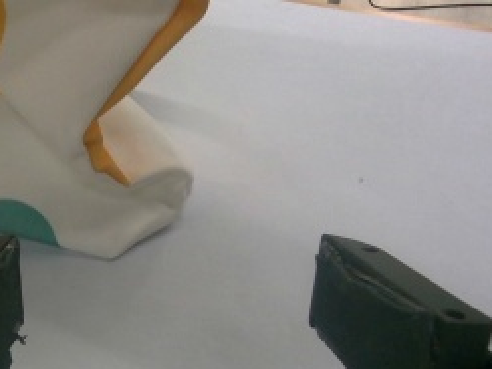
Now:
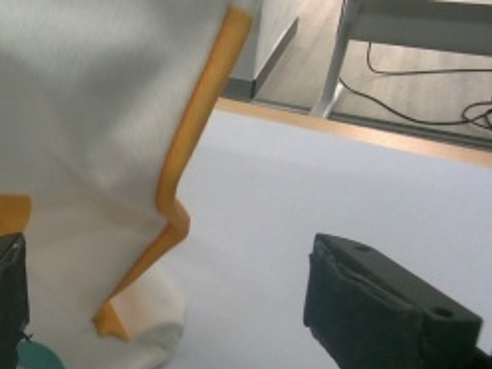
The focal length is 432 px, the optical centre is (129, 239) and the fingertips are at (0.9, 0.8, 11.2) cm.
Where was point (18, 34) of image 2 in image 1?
out of view
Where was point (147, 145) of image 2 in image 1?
out of view
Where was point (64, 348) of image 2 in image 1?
[50, 206]
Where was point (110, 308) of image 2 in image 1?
[101, 132]
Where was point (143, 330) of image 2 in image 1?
[146, 174]
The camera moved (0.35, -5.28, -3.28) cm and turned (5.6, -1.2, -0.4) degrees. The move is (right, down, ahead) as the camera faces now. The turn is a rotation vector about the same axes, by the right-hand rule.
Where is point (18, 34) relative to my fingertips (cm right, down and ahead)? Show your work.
Same point in image 1: out of view, so can't triangulate
Depth by eye ≈ 11.9 cm
Right of the camera = (x - centre x) · depth / focal length = (18 - 129) · 11.9 / 432 = -3.1 cm
Down from the camera = (y - centre y) · depth / focal length = (34 - 239) · 11.9 / 432 = -5.6 cm
Offset = (right, down, depth) - fingertips = (-3.1, -5.6, 11.9) - (0.9, 0.8, 11.2) = (-4.0, -6.4, 0.7) cm
Would closing now pinch that exact spot? no
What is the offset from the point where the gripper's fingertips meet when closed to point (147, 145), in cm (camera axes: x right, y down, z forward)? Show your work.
Same point in image 1: out of view, so can't triangulate
Depth by eye ≈ 12.8 cm
Right of the camera = (x - centre x) · depth / focal length = (147 - 129) · 12.8 / 432 = 0.5 cm
Down from the camera = (y - centre y) · depth / focal length = (145 - 239) · 12.8 / 432 = -2.8 cm
Offset = (right, down, depth) - fingertips = (0.5, -2.8, 12.8) - (0.9, 0.8, 11.2) = (-0.4, -3.6, 1.6) cm
Would closing now pinch that exact spot? no
